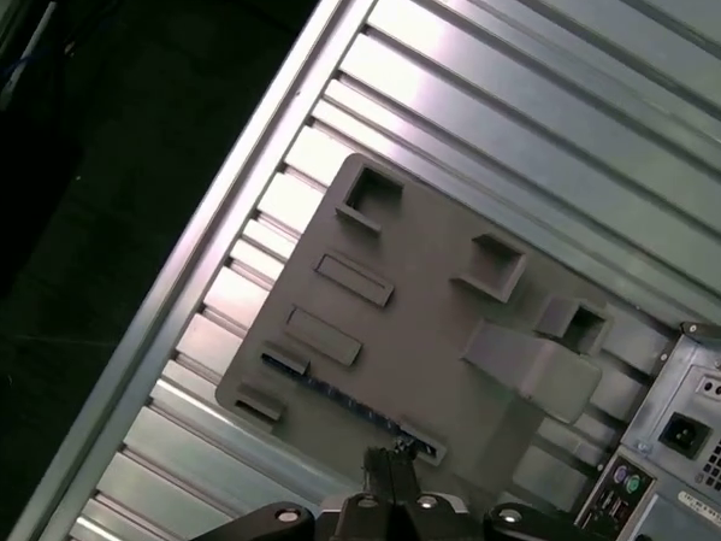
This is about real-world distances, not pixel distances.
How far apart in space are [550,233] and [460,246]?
0.229ft

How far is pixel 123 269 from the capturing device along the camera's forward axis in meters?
1.129

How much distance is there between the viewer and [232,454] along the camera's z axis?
34.7 centimetres

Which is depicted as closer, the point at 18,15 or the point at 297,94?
the point at 297,94

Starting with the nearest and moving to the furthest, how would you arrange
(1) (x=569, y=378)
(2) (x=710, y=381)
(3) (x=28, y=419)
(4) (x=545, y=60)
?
1. (1) (x=569, y=378)
2. (2) (x=710, y=381)
3. (4) (x=545, y=60)
4. (3) (x=28, y=419)

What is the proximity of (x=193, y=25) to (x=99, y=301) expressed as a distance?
0.700 m

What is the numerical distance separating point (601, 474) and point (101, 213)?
116.0 cm

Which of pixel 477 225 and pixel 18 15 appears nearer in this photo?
pixel 477 225

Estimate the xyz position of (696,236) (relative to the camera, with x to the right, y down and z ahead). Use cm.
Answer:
(25.0, -2.5, 35.3)

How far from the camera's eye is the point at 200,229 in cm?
34.9

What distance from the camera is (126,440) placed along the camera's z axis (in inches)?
13.57

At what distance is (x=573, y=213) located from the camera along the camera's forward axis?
35.3 cm

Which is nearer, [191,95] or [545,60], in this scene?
[545,60]

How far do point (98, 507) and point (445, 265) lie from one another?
311mm

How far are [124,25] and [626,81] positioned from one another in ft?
3.926

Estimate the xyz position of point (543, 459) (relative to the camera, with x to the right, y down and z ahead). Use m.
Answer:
(0.135, 0.140, 0.349)

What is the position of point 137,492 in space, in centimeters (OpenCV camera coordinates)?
(-16.4, 16.3, 34.5)

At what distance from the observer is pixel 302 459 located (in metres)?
0.346

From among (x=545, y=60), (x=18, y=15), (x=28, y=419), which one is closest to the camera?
(x=545, y=60)

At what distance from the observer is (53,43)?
1.025 metres

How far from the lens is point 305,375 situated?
0.328 meters

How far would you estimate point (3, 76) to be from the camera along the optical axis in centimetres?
93.7

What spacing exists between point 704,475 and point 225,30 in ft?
4.031
